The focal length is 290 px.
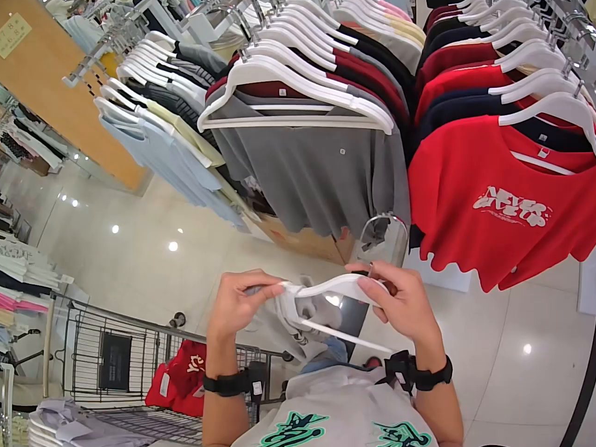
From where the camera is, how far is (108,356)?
0.896 metres

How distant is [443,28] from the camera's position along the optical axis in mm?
436

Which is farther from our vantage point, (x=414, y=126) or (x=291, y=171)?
(x=291, y=171)

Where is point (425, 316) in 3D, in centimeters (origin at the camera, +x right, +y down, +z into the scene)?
(17.1, 12.2, 33.7)

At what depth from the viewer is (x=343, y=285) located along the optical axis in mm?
373

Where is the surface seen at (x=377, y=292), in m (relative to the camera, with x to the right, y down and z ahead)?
(0.101, 0.087, 0.346)

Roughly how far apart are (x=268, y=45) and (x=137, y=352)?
49.65 inches

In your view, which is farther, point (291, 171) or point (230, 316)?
point (291, 171)

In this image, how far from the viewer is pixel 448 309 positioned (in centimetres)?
126.9

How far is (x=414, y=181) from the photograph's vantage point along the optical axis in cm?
50.4

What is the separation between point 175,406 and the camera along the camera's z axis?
0.962 meters

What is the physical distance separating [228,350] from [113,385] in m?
0.937

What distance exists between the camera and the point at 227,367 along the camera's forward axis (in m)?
0.387

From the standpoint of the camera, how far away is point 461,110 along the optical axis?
0.346 metres

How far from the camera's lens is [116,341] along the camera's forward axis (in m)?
0.950

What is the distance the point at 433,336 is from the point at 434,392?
0.320 ft

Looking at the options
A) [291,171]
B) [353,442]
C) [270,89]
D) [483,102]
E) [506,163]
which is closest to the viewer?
[353,442]

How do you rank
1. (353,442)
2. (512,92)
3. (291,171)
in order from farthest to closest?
(291,171), (512,92), (353,442)

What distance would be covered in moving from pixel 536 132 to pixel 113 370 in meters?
1.484

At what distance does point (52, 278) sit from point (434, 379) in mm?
2400

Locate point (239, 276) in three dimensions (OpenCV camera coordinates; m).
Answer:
(-0.084, 0.076, 0.400)

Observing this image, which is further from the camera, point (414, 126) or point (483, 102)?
point (414, 126)

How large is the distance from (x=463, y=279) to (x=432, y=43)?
114.4 centimetres
